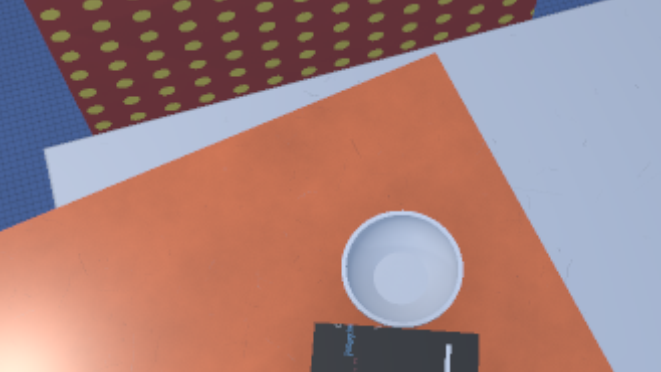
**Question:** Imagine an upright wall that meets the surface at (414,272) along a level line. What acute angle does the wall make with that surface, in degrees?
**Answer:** 89

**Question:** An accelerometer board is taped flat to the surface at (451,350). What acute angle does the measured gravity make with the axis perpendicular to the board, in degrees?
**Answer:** 0

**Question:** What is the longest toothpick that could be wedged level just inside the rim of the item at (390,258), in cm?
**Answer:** 8

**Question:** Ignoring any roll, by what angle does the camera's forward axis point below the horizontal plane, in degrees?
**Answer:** 68

